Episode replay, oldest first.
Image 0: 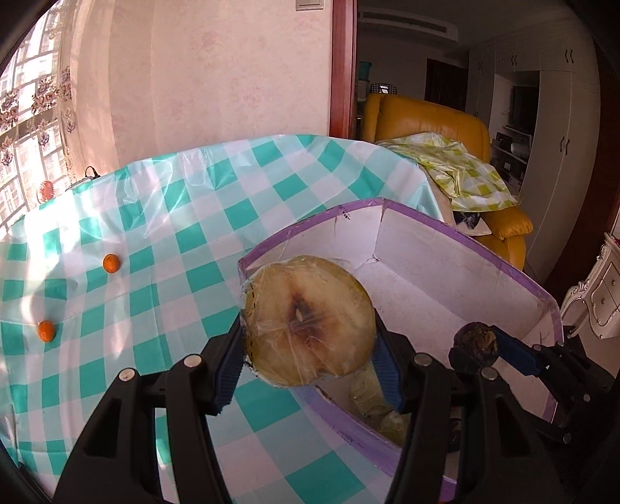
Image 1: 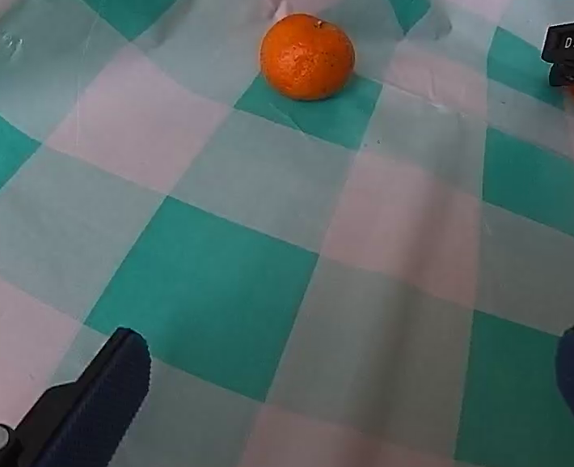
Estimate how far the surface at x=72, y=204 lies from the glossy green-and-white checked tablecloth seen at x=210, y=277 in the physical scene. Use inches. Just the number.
2.2
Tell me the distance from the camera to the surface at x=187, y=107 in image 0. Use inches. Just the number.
28.5
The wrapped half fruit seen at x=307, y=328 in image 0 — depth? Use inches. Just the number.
3.9
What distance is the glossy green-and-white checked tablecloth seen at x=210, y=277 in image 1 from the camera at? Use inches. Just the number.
6.1
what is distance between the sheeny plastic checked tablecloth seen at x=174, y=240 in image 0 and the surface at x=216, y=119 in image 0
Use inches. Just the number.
22.8
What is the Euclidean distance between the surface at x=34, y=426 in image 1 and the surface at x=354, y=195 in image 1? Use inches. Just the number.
5.5
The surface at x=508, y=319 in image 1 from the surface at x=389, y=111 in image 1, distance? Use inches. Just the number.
4.5
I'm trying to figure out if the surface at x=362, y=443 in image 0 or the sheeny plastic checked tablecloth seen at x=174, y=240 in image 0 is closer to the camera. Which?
surface at x=362, y=443 in image 0
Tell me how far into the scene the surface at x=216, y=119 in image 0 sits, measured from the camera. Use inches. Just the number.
29.2
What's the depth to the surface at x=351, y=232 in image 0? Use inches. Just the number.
13.4
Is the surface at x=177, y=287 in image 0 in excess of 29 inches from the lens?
No
